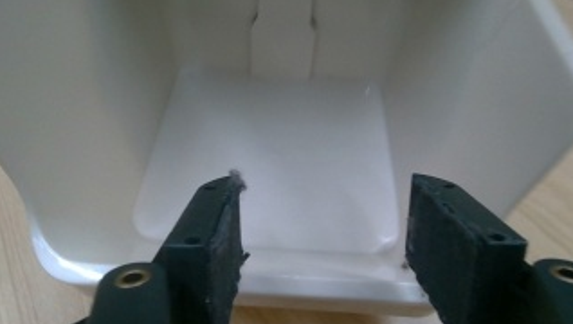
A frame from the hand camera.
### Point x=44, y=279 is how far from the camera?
0.163 m

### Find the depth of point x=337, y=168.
0.211 m

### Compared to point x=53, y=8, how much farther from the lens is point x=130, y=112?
0.055 m

